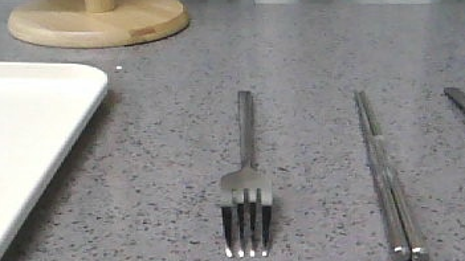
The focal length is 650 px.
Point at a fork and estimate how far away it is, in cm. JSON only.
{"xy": [244, 188], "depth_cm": 29.1}
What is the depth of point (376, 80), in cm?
45.7
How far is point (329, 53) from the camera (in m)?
0.51
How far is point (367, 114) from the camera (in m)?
0.40
